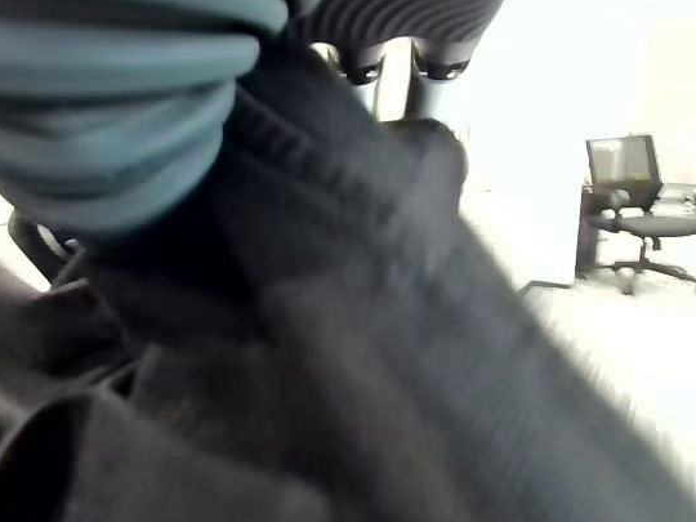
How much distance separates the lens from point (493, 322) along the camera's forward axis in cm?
10.3

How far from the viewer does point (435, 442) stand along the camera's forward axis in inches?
3.66

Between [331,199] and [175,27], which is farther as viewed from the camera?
[331,199]

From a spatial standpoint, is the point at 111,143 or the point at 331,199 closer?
the point at 111,143

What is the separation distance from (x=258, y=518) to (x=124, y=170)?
0.073 metres

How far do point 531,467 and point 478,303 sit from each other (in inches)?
1.43

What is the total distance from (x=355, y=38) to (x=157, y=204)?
0.195 feet

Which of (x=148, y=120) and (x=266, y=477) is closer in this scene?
(x=148, y=120)

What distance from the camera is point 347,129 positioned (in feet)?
0.340

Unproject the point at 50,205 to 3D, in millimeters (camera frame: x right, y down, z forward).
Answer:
(-53, -10, 68)

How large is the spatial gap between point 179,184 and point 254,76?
4.2 cm

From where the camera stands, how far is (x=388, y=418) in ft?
0.284

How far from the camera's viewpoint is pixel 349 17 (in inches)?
3.29

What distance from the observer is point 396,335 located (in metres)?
0.093

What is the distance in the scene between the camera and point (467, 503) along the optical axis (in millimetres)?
90

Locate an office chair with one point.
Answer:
[637,226]

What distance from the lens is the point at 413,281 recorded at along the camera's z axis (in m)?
0.098

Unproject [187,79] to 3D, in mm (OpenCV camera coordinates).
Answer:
(-24, -27, 59)
